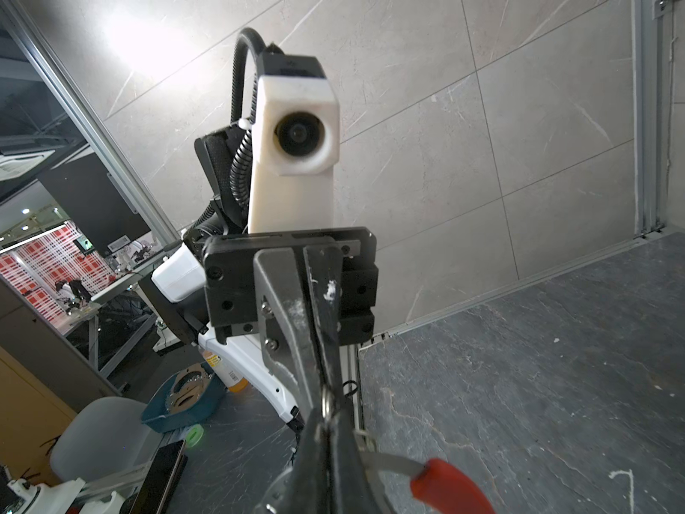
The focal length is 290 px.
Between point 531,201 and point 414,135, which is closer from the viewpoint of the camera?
point 414,135

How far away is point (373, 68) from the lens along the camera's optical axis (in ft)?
1.847

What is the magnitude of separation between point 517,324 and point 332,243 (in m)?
0.576

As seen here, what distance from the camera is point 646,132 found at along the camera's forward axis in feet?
1.990

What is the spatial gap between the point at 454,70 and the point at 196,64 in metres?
0.502

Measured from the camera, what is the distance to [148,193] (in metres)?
0.647

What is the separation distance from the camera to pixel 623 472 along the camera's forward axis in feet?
1.191

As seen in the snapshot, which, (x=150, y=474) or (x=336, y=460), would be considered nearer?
(x=336, y=460)

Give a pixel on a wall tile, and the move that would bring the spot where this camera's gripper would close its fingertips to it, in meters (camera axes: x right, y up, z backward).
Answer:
(146, 39), offset (-0.369, 0.439, -0.439)

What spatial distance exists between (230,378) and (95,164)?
0.621 meters

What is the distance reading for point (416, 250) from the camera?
717 mm

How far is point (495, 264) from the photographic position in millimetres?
735

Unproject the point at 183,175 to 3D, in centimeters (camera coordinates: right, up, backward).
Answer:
(-36.1, 17.1, -63.4)

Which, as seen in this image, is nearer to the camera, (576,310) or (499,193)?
(576,310)

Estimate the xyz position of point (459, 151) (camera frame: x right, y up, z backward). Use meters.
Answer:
(0.247, 0.211, -0.627)

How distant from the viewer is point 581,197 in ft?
2.203

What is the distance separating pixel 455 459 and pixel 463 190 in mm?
490

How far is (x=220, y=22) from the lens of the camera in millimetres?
527
